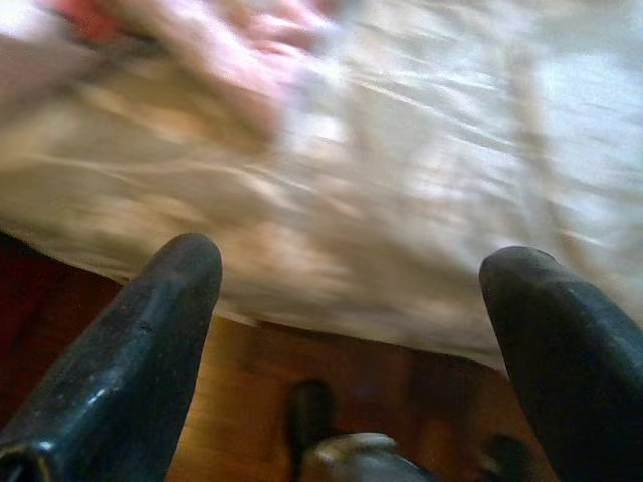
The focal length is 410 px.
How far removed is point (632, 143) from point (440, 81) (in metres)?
0.15

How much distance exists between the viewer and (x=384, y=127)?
29.7 cm

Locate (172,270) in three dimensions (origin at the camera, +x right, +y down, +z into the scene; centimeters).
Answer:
(-2.9, 0.6, 7.9)

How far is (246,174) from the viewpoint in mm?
285

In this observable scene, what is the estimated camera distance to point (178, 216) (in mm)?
294

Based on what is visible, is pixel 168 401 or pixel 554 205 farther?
pixel 554 205

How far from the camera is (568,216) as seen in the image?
0.29 metres

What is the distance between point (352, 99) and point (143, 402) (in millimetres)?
277

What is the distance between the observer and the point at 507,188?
0.29m

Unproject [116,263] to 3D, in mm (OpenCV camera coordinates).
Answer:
(-179, 21, 354)

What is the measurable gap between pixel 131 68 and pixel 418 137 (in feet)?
0.70

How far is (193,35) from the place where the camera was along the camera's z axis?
0.841 feet

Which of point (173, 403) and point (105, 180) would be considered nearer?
point (173, 403)

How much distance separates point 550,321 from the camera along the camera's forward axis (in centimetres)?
7.4

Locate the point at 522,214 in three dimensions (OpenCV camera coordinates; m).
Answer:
(0.144, -0.018, 0.287)

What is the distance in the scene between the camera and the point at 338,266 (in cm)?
29.9

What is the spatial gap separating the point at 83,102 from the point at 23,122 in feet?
0.14

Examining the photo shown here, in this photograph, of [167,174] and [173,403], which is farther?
[167,174]

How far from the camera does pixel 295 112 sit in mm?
293

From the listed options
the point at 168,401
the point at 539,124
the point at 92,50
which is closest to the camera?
the point at 168,401

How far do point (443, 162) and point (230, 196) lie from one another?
15.5 centimetres

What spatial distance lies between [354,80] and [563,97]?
162 mm

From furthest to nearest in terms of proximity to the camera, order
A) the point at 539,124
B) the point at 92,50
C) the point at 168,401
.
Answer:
1. the point at 539,124
2. the point at 92,50
3. the point at 168,401
